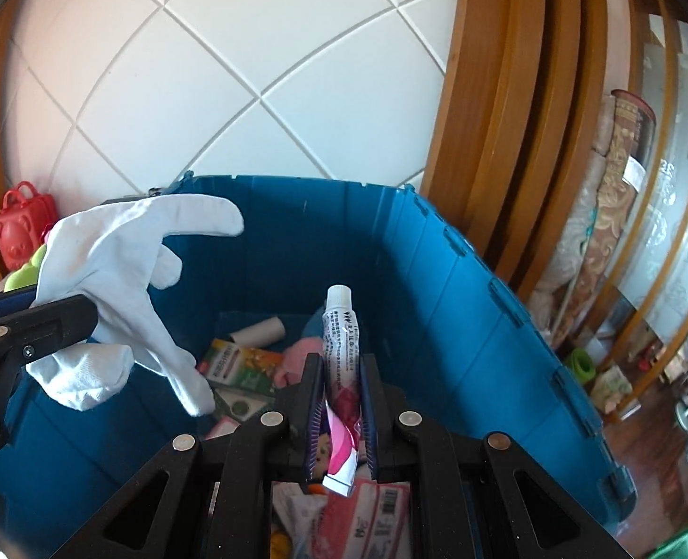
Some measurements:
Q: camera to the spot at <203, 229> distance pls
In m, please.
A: Approx. 0.13 m
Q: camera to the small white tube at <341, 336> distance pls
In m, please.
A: Approx. 0.12 m
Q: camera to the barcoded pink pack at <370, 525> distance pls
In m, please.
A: Approx. 0.22 m
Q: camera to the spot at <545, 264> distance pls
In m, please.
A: Approx. 0.79 m
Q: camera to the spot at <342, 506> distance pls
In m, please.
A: Approx. 0.24 m
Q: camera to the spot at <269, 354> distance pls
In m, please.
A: Approx. 0.45 m
